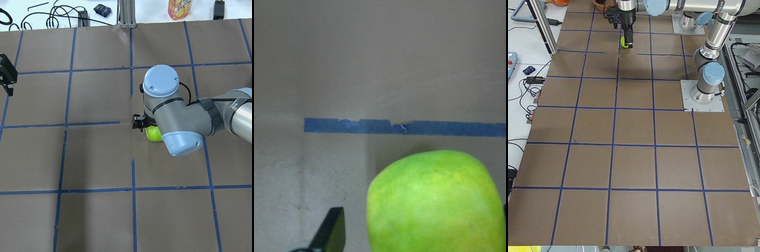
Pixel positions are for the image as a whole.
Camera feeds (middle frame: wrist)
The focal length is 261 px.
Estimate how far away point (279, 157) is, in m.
0.183
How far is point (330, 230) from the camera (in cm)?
12.0
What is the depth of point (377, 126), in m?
0.183
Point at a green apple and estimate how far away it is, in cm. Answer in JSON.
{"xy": [438, 204], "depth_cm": 13.7}
